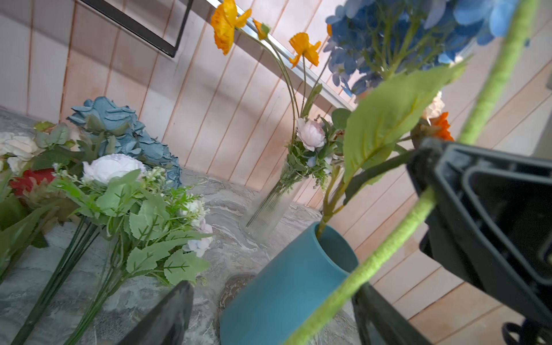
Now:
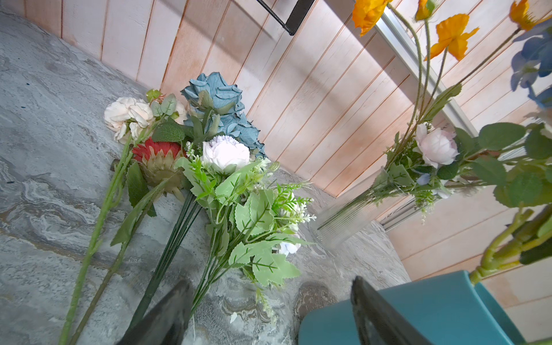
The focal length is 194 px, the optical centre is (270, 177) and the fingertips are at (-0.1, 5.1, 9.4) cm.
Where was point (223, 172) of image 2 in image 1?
[108, 187]
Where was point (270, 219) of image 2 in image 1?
[163, 220]
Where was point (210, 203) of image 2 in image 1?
[98, 218]
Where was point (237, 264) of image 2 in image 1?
[142, 271]
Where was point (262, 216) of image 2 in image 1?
[157, 220]
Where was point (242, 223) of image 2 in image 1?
[139, 230]
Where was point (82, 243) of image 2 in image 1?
out of view
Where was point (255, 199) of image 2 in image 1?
[149, 205]
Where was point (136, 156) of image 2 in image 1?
[18, 190]
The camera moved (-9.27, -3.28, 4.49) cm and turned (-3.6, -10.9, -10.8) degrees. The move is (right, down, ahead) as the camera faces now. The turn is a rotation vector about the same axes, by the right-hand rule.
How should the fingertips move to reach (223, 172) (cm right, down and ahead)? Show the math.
In image 1: (108, 187)
Lens distortion: small
Corrected for the turn = (108, 187) rotated by (3.6, 10.9, 10.8) degrees = (164, 151)
Disparity in x = 164 - 223 = -59 px
Pixels from centre = 164 - 270 = -106 px
Depth = (focal length · move right - pixels from centre · move ahead) / disparity = (194 · (-9.27) - (-106) · 4.49) / (-59) = (-1798.38 - (-475.94)) / (-59) = -1322.44 / (-59) = 22.4 cm
Right of the camera = (x - centre x) · depth / focal length = (223 - 270) · 22.4 / 194 = -5.4 cm
Down from the camera = (y - centre y) · depth / focal length = (172 - 177) · 22.4 / 194 = -0.6 cm
From the fingertips = (right, down, depth) - fingertips = (-5.4, -0.6, 22.4) - (-0.1, 5.1, 9.4) = (-5.3, -5.7, 13.0) cm
Between the fingers? no
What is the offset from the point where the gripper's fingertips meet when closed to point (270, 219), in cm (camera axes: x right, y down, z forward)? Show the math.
In image 1: (163, 220)
Lens distortion: small
Corrected for the turn = (163, 220) rotated by (3.6, 10.9, 10.8) degrees = (203, 189)
Disparity in x = 203 - 270 = -67 px
Pixels from centre = 203 - 270 = -67 px
Depth = (focal length · move right - pixels from centre · move ahead) / disparity = (194 · (-9.27) - (-67) · 4.49) / (-67) = (-1798.38 - (-300.83)) / (-67) = -1497.55 / (-67) = 22.4 cm
Right of the camera ≈ 0.0 cm
Down from the camera ≈ 4.5 cm
From the fingertips = (right, down, depth) - fingertips = (0.0, 4.5, 22.4) - (-0.1, 5.1, 9.4) = (0.1, -0.6, 13.0) cm
Between the fingers? no
